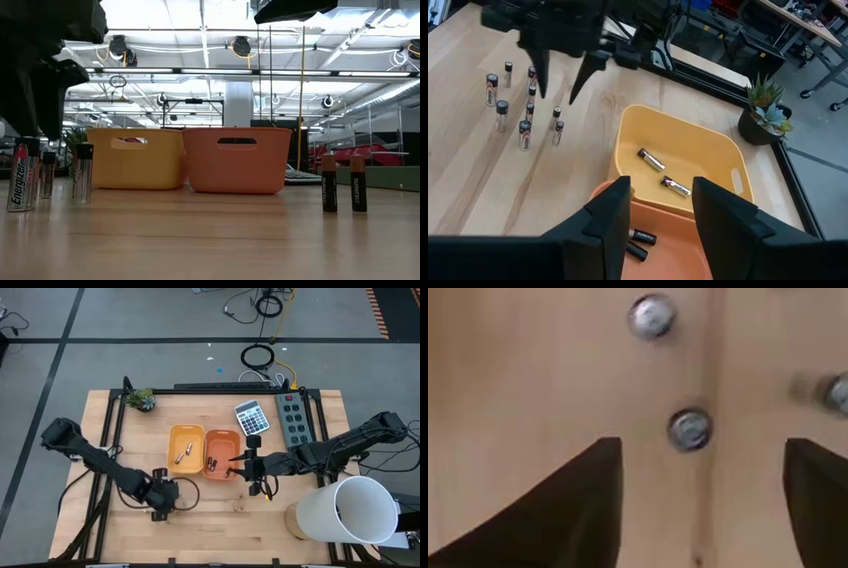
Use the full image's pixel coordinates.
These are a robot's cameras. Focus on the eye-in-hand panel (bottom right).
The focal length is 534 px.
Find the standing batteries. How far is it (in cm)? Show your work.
Location: (689, 429)
Edges: (668, 437), (713, 422)
Apparent size = √((713 − 668)² + (437 − 422)²) = 47 px
Actual size ≈ 1.4 cm
Distance = focal length × actual size ÷ apparent size = 534 × 1.4 ÷ 47 = 15.9 cm
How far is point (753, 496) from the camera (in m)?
0.163
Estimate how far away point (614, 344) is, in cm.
16.4
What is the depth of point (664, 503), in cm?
16.4
